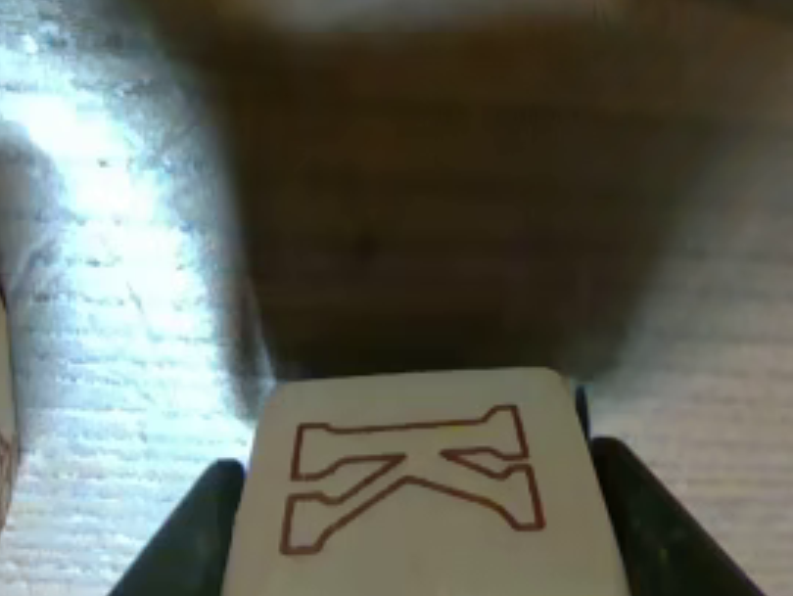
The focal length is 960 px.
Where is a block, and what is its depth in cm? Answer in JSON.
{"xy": [427, 579], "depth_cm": 7.1}
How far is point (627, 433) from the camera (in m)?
0.108
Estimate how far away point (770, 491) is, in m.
0.116
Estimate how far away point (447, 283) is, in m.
0.093
